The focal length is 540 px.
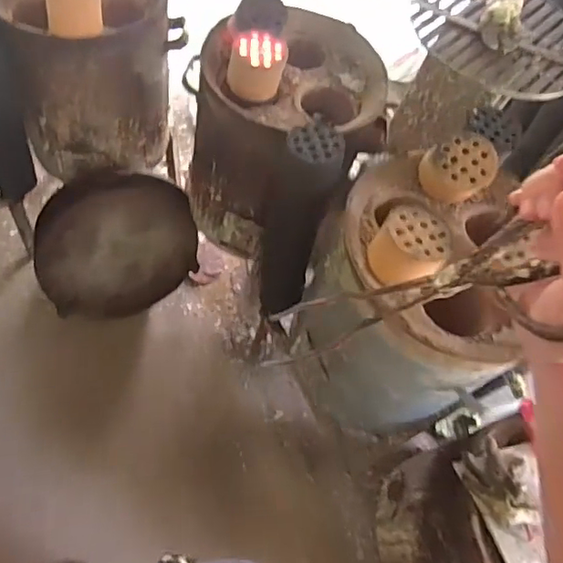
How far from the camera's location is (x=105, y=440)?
4.787 feet

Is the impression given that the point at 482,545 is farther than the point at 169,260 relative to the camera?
No

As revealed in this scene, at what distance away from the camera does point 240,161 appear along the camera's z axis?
1.068 m

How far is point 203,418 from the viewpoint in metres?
1.513

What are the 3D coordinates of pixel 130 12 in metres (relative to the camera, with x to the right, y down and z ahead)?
(-0.336, -0.599, 1.095)

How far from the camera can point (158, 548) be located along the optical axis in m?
1.373

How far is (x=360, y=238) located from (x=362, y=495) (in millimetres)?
841

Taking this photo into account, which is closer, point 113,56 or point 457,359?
point 457,359

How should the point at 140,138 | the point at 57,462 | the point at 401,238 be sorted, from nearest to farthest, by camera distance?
the point at 401,238 < the point at 140,138 < the point at 57,462

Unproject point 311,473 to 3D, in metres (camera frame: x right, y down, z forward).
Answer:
(0.065, 0.465, 1.462)

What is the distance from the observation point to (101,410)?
1477 mm

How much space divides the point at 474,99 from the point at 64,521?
1390 mm

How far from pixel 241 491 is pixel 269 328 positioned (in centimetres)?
43.3

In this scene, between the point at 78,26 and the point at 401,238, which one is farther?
the point at 78,26

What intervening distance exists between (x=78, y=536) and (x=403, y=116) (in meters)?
1.303

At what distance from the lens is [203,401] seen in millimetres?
1528

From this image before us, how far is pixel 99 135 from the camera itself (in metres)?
1.193

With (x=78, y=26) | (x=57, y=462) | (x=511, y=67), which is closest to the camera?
(x=78, y=26)

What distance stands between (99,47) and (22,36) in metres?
0.147

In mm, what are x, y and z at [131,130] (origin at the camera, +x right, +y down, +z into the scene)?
(-365, -367, 1237)

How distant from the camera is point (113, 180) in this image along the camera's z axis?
131.1cm

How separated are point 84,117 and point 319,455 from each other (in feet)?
3.351

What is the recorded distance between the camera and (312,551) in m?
1.394
